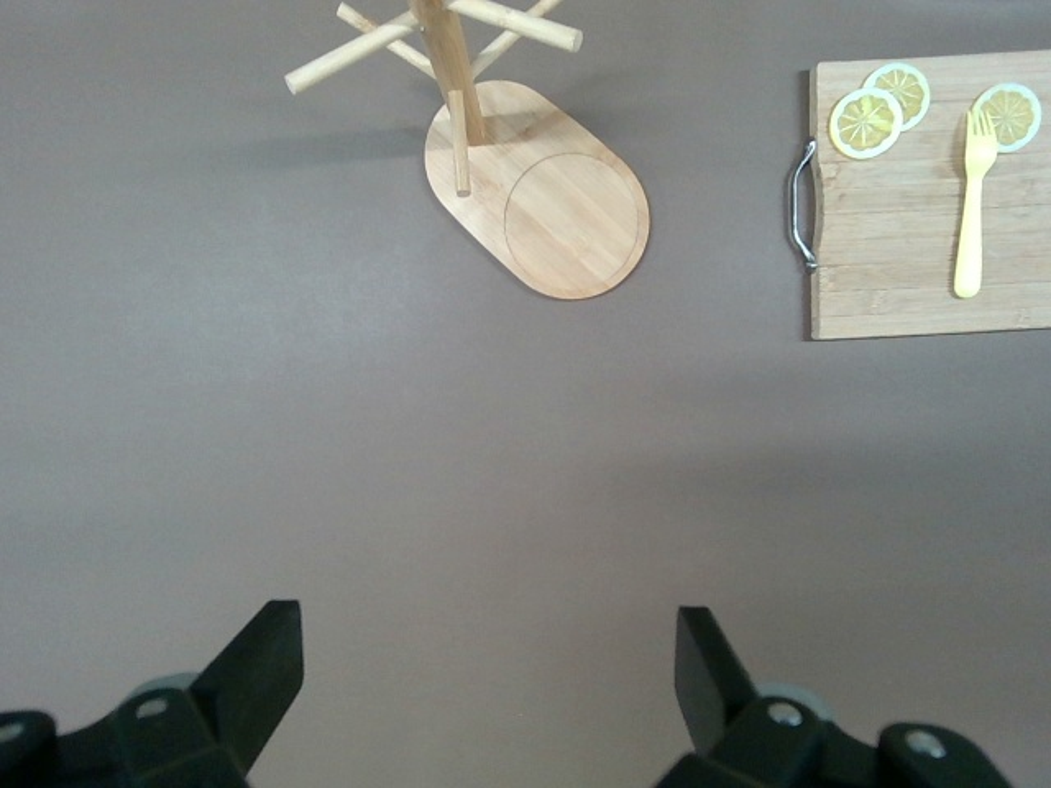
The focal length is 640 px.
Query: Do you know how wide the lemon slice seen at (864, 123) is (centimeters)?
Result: About 6.2 cm, judging by the image.
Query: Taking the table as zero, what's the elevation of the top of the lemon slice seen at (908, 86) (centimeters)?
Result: It reaches 2.2 cm.
